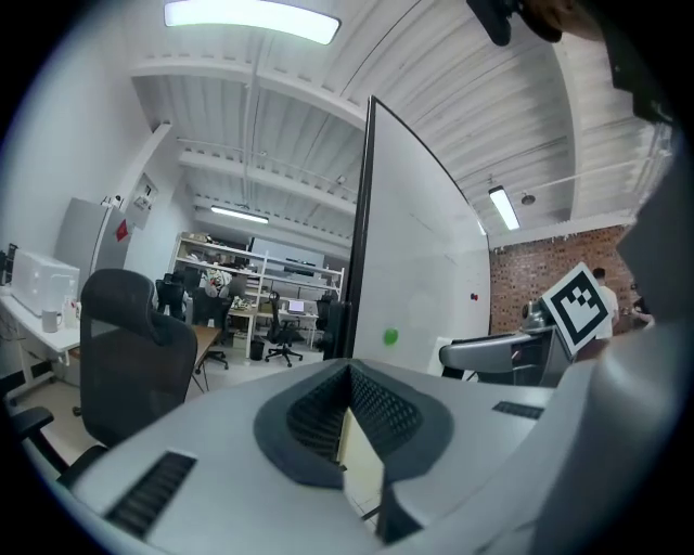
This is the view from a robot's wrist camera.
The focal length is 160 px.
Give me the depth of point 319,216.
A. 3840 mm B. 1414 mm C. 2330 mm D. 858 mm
A. 3840 mm
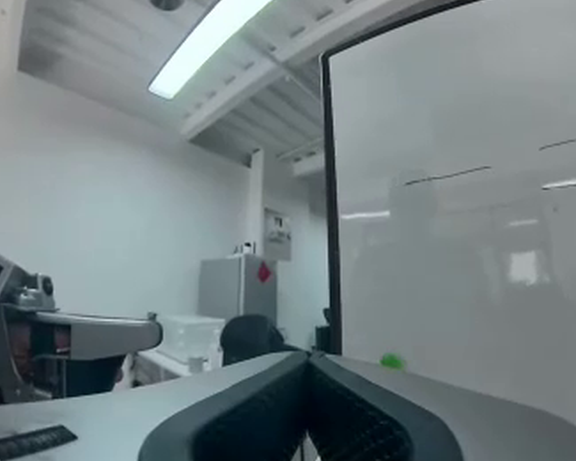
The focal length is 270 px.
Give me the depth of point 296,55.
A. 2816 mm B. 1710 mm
B. 1710 mm
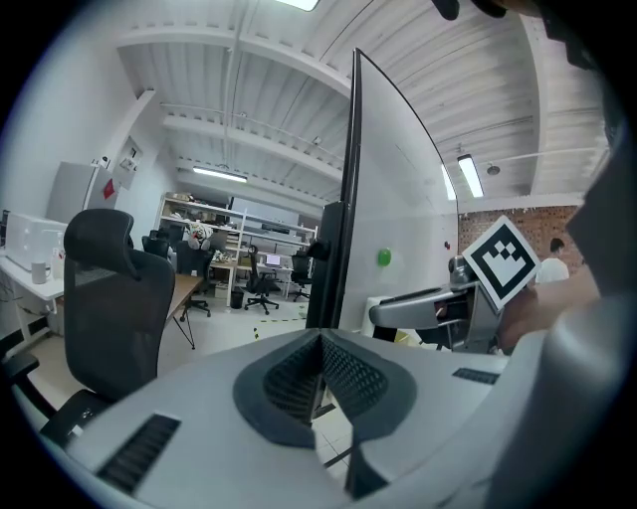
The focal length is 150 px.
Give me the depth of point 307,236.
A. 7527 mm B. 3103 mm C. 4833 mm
C. 4833 mm
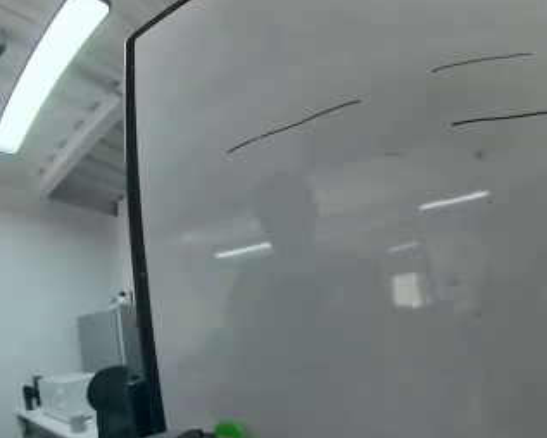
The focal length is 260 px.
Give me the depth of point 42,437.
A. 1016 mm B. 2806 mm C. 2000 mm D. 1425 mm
A. 1016 mm
